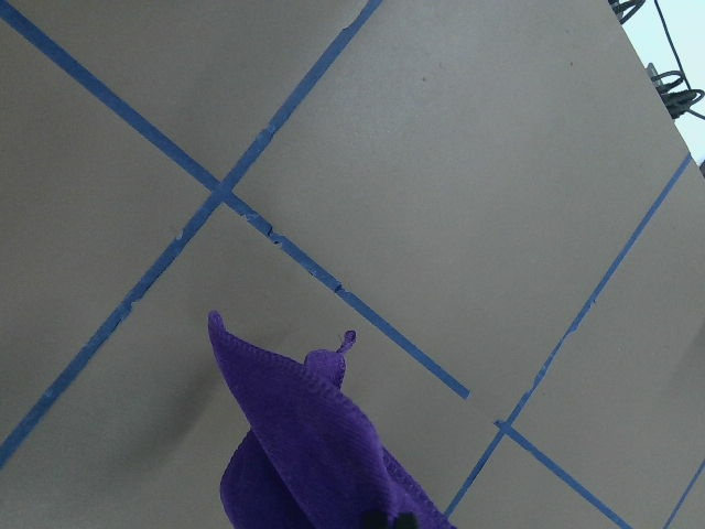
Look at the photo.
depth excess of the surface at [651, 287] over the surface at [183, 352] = 0.241 m.
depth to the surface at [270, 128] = 0.393 m.
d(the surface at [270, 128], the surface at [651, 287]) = 0.513 m.
